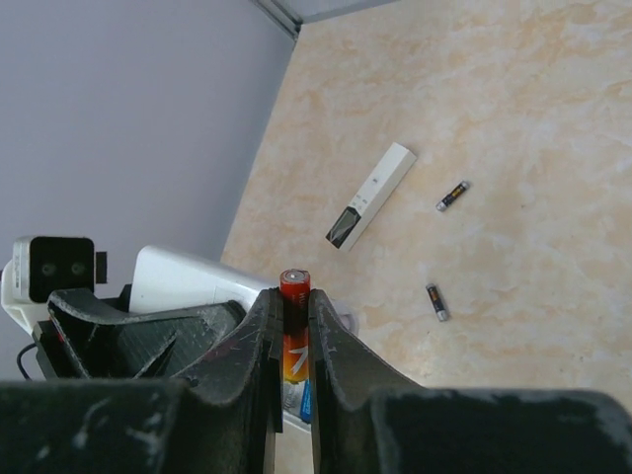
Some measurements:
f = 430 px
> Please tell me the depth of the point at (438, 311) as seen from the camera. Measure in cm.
Close to 45.6 centimeters.
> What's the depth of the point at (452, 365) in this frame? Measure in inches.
Close to 17.3 inches.
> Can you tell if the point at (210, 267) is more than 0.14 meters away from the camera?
yep
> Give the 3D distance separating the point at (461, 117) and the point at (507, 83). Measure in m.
My estimate is 0.060 meters.
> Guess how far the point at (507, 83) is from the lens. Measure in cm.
It's about 49.6 centimeters away.
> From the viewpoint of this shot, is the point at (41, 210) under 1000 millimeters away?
yep
